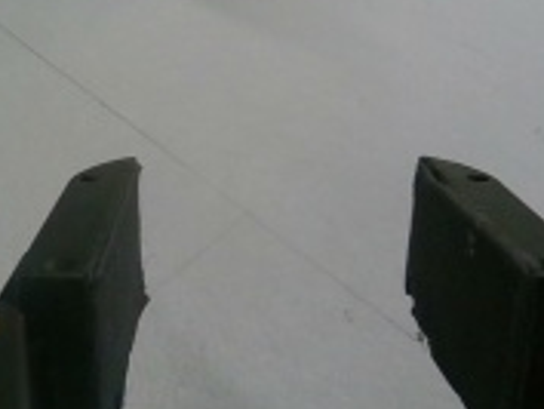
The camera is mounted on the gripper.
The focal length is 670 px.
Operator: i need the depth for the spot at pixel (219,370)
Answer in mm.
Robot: 167 millimetres
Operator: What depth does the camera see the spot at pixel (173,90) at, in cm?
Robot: 23.1 centimetres
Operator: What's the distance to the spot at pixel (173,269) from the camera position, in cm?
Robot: 18.5 centimetres
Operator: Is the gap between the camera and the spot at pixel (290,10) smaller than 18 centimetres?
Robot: no
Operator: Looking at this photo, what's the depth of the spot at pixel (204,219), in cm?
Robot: 19.6 centimetres
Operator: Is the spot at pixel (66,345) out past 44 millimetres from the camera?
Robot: yes
